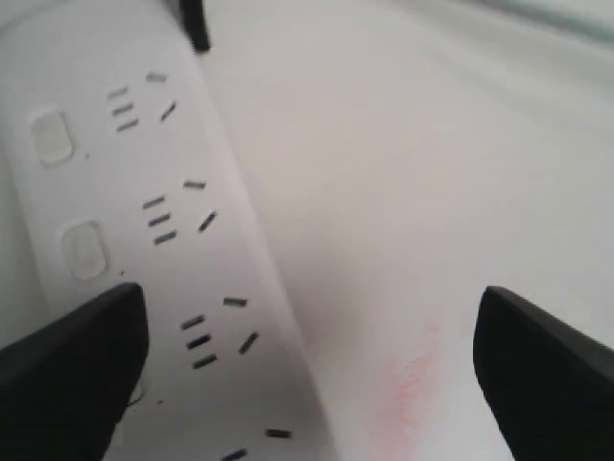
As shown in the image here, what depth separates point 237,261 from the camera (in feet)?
0.503

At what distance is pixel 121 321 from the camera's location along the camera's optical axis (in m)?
0.105

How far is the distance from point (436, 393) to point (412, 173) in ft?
0.285

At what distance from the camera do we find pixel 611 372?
0.077 m

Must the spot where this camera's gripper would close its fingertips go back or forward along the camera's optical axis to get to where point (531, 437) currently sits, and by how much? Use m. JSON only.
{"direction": "back", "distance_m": 0.025}

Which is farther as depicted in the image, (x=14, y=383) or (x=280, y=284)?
(x=280, y=284)

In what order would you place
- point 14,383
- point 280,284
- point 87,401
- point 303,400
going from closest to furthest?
point 14,383 < point 87,401 < point 303,400 < point 280,284

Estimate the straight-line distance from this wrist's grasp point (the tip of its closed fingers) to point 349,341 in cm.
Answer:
6.6

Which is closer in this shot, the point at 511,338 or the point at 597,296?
the point at 511,338

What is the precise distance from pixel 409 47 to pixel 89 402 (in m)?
0.183

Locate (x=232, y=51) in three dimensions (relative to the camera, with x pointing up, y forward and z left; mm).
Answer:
(68, 204, 31)

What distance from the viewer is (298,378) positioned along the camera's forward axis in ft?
0.482

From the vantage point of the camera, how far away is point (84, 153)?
0.520ft

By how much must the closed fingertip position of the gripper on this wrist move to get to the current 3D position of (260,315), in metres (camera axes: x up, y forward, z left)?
(0.000, 0.030, 0.016)

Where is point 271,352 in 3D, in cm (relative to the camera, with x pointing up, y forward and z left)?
(-4.4, 14.7, 1.1)

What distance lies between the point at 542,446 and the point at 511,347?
0.76 inches

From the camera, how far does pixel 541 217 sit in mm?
199

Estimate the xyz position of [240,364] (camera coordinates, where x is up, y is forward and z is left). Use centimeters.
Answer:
(-4.7, 14.6, 2.0)

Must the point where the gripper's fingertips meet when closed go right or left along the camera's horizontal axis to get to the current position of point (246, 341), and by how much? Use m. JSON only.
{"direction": "left", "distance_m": 0.020}

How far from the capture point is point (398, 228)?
0.193 metres

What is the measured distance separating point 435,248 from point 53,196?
141mm

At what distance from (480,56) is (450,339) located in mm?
124

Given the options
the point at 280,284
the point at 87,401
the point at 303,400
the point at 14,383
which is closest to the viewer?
the point at 14,383

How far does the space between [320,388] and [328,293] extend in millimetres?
35

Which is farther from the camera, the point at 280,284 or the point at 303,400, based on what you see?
the point at 280,284

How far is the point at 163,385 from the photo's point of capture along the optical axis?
14.3 cm

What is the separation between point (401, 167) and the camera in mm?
199
